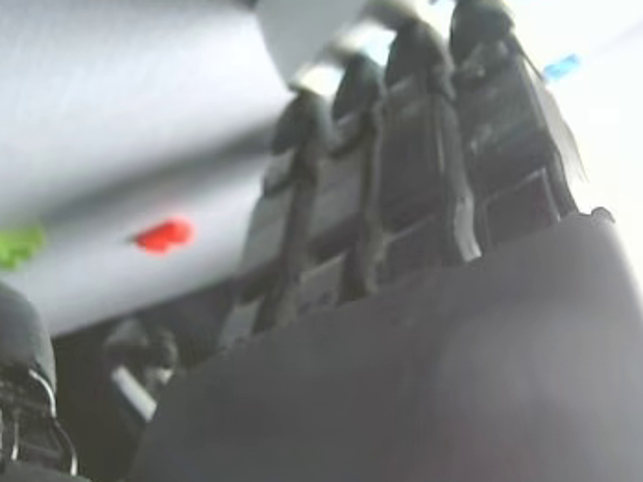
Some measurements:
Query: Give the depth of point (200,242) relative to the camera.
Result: Approximately 517 mm.
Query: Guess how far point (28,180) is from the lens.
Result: Somewhere near 232 mm.
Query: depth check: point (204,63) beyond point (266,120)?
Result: No.
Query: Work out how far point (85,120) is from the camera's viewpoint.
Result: Close to 202 mm.
